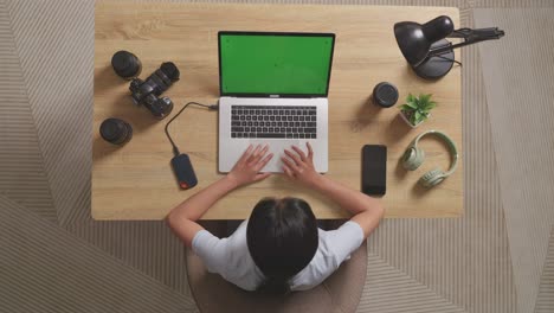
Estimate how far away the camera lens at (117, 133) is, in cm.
120.4
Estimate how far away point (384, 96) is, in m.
1.285
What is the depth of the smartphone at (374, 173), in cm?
128.9
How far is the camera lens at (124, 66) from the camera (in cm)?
124.0
